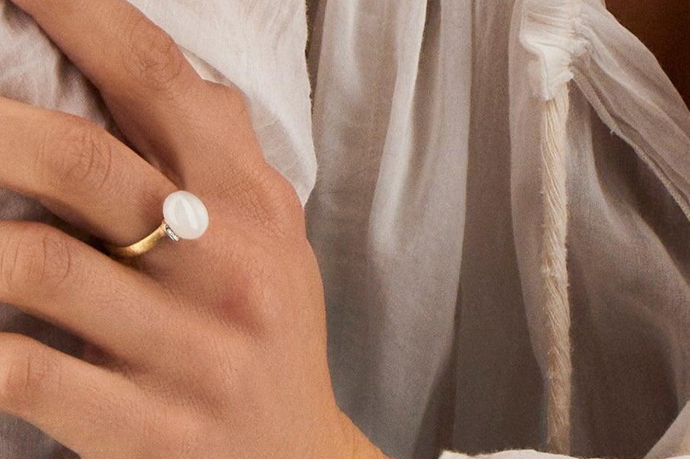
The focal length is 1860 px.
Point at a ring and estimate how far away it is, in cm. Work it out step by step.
Position in the image: (170, 226)
Opposite edges: (112, 257), (204, 204)
Span in the image = sqrt((204 - 112)^2 + (257 - 204)^2) = 106 px
Actual span: about 2.2 cm
Depth = focal length * actual span / span in the image = 1860 * 2.2 / 106 = 38.6 cm
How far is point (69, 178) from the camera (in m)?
0.377
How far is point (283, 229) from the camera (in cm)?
41.1
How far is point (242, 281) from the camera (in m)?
0.398
